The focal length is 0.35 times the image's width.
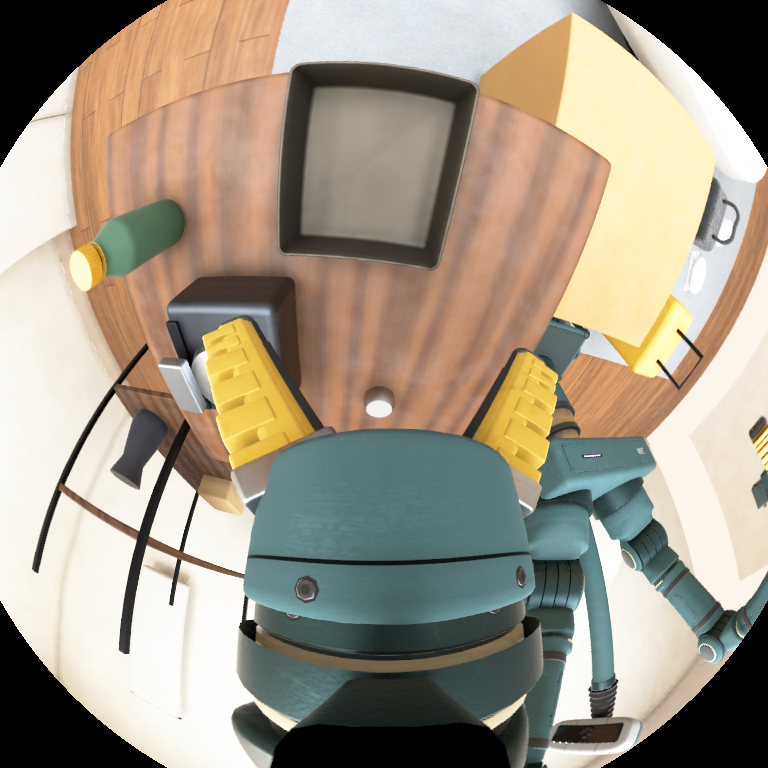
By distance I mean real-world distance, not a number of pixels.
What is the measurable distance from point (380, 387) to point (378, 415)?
42 millimetres

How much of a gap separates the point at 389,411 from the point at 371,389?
0.131 feet

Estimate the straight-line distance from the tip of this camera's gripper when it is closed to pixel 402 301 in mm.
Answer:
181

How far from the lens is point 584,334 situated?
25.33 inches

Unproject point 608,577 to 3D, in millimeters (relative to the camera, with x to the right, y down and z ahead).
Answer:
(1681, 1449, 1087)

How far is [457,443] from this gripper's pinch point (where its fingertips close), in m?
0.07

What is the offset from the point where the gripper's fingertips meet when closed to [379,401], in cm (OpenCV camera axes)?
(-0.7, 3.6, 24.0)

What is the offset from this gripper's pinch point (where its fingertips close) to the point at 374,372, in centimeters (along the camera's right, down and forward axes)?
(-1.4, -0.2, 23.6)

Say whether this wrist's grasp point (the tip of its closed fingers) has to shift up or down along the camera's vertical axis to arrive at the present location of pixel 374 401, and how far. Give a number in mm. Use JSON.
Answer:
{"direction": "down", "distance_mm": 36}

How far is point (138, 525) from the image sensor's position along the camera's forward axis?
0.99 meters

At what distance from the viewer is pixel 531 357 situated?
105 mm

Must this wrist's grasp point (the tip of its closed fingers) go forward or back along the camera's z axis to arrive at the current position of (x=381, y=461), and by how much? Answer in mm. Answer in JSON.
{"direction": "back", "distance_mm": 75}

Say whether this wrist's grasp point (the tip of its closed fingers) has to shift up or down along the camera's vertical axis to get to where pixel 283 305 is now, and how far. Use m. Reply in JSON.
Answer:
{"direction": "up", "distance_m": 0.060}

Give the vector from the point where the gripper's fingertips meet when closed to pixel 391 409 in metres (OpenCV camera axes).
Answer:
(0.009, 0.048, 0.252)

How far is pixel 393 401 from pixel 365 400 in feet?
0.13

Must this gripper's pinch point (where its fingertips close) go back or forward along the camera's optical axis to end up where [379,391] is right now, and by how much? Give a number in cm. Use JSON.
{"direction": "forward", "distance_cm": 24.6}

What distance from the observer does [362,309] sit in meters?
0.29

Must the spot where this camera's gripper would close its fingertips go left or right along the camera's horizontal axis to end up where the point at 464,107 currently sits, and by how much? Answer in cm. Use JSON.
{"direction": "right", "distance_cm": 6.0}

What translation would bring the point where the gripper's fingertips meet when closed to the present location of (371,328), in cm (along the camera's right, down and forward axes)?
(-1.6, -5.2, 18.7)

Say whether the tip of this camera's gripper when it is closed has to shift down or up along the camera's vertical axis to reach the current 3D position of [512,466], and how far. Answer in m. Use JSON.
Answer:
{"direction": "down", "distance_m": 0.035}
